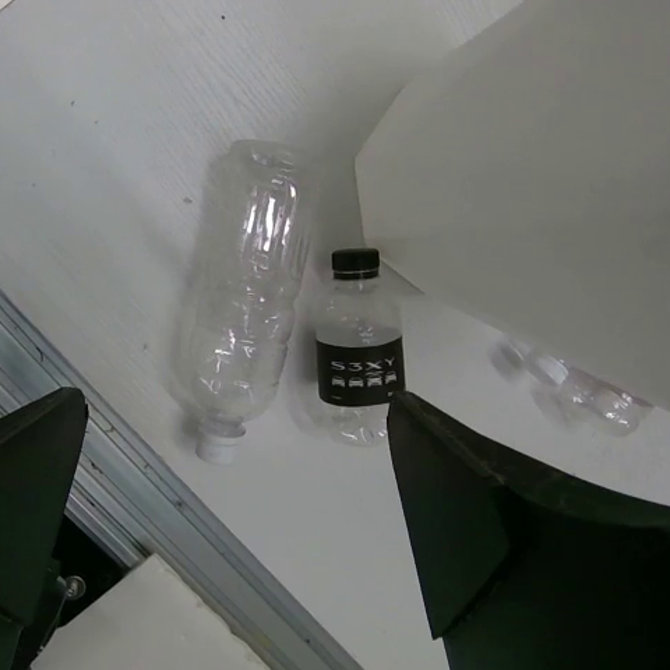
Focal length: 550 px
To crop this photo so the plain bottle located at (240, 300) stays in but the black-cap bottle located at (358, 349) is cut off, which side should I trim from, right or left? right
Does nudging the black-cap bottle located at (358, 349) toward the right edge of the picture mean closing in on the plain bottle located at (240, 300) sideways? no
